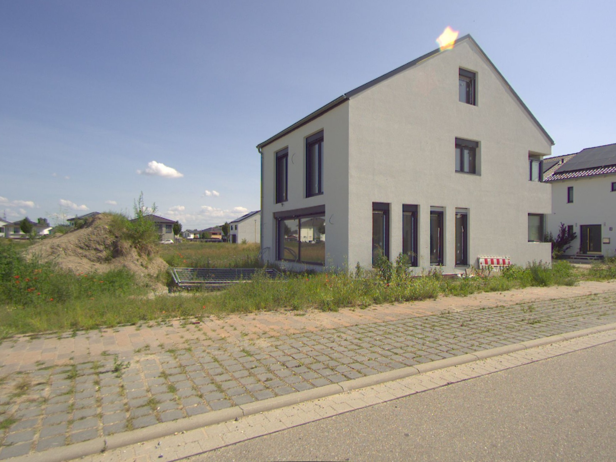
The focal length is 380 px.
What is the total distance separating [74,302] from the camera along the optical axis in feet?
22.9

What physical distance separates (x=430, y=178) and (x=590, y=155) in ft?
76.7

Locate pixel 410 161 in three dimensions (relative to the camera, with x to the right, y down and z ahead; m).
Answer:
(3.84, -2.53, 14.22)

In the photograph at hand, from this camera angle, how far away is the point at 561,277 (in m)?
11.8

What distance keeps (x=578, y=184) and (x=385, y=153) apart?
23.5 meters

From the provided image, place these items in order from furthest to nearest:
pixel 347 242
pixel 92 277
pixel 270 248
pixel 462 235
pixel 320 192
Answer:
1. pixel 270 248
2. pixel 462 235
3. pixel 320 192
4. pixel 347 242
5. pixel 92 277

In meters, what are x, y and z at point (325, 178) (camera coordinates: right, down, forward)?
(0.65, -1.87, 13.97)

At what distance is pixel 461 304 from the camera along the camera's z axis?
7.64 m

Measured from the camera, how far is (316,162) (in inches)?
595

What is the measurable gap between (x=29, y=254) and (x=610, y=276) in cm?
1770

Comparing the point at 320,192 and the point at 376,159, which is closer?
the point at 376,159

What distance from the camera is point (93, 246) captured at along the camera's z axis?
10.7 m

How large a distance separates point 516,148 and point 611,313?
12.1 m

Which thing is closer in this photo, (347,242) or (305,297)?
(305,297)

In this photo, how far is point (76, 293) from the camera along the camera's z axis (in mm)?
8401

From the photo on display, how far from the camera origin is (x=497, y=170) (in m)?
16.7

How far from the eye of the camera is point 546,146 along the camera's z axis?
18.6 m

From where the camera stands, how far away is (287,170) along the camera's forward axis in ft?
55.3

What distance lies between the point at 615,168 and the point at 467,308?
27.1 m

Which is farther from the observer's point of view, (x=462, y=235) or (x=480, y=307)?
(x=462, y=235)

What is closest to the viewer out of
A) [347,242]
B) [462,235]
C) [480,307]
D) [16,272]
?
[480,307]

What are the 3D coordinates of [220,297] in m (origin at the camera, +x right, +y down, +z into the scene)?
(-1.91, 1.40, 8.26)

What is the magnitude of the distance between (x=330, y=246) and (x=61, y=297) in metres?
8.45
